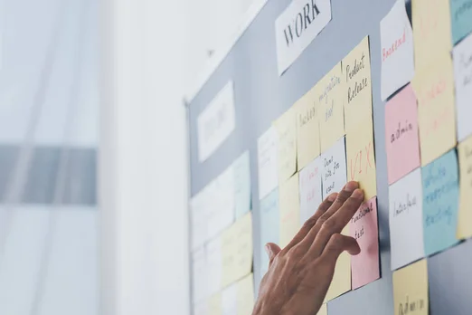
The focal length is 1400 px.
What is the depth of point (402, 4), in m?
1.126
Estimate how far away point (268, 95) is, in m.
1.410
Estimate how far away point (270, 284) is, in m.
1.181
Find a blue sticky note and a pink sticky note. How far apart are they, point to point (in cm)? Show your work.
Blue sticky note: at (440, 203), depth ≈ 106.1 cm
Pink sticky note: at (401, 134), depth ≈ 112.1 cm
Difference across the image ≈ 5.9 cm
Depth difference = 112.1 - 106.1 = 6.0 cm
Distance = √(difference across the image² + depth difference²) = √(5.9² + 6.0²) = 8.4 cm
